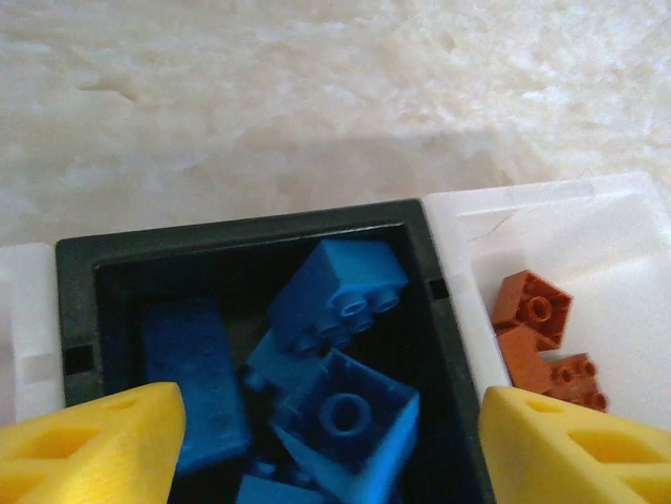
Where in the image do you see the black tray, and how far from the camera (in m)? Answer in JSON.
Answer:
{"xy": [240, 226], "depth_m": 0.132}

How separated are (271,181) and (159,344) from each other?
10.6cm

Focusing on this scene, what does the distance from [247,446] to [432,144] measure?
0.204 meters

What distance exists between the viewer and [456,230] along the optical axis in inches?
6.00

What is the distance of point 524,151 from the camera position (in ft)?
0.928

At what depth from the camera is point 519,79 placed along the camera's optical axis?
304 mm

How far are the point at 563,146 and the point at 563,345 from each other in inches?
5.78

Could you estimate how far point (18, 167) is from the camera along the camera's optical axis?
194 millimetres

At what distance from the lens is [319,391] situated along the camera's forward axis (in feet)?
0.519

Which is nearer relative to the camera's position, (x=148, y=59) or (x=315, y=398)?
(x=315, y=398)

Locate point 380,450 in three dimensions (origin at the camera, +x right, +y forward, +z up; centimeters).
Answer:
(1.6, 13.0, -6.2)

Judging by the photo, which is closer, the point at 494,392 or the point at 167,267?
the point at 494,392

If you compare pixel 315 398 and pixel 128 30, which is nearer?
pixel 315 398

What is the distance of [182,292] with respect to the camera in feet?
0.505

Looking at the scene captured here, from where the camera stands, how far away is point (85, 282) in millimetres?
114

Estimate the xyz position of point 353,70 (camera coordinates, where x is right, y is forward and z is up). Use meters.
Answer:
(0.016, 0.265, 0.119)

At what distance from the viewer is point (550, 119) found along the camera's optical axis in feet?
0.983
